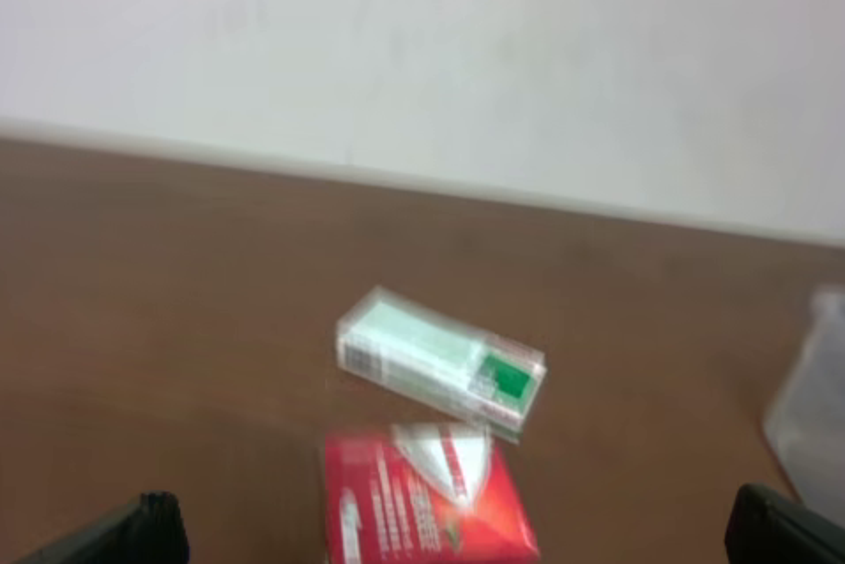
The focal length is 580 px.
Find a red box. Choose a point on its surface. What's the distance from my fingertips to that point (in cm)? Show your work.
Where the fingertips would meet: at (436, 516), depth ≈ 9.5 cm
Red box: at (432, 541), depth ≈ 23.2 cm
Forward = object depth - fingertip depth = 23.2 - 9.5 = 13.7 cm
Right of the fingertips ≈ -0.3 cm
Down from the fingertips ≈ 5.9 cm
Distance = √(forward² + right² + down²) = √(13.7² + (-0.3)² + 5.9²) = 14.9 cm
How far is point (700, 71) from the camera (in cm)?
53.3
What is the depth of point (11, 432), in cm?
28.8
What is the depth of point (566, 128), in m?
0.564
